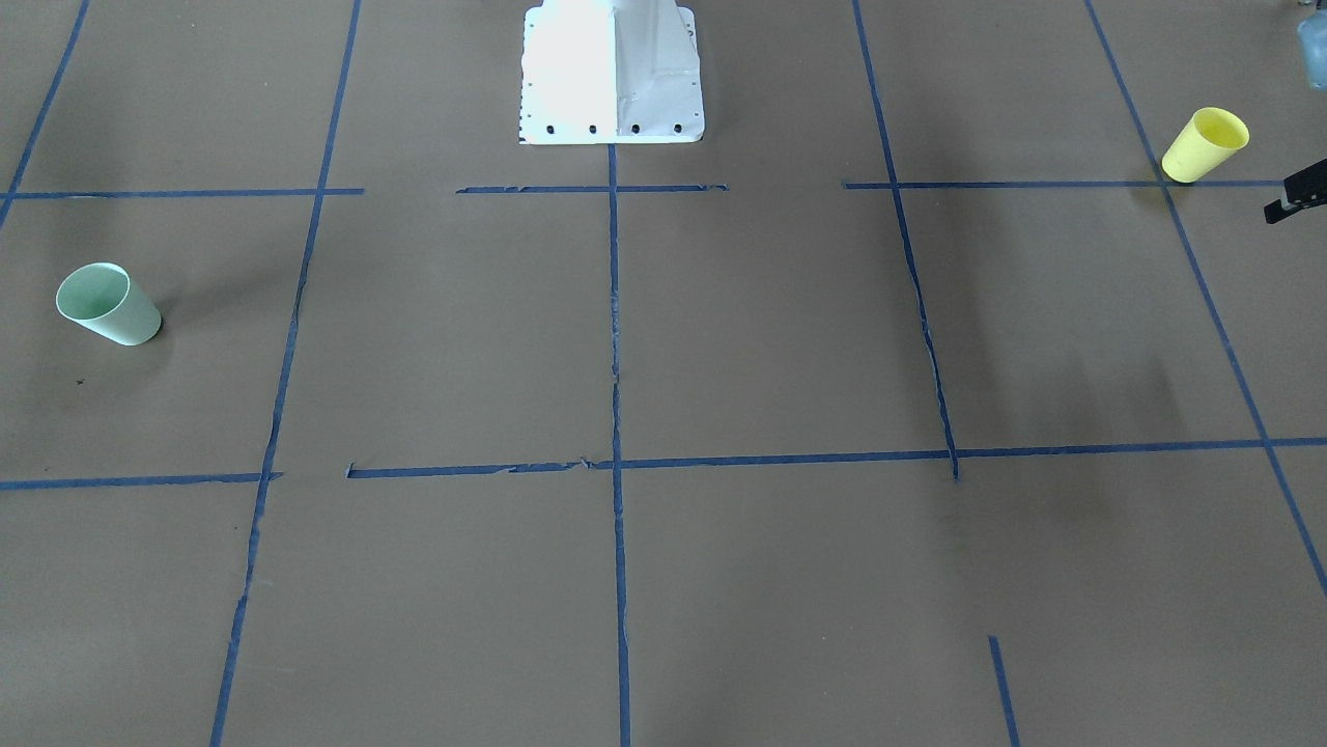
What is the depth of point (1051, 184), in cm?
103.1
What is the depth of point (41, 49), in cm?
104.1
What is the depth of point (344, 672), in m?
0.73
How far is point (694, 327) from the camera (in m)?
0.91
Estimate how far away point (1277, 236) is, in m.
1.02
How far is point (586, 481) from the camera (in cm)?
82.3
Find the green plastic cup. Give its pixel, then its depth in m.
(103, 298), 0.848 m
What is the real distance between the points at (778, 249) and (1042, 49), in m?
0.59
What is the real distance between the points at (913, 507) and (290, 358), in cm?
76.1
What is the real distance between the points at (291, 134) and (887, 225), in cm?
84.2
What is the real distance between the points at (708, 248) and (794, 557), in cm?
41.8
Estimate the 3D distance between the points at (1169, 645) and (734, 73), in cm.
92.5
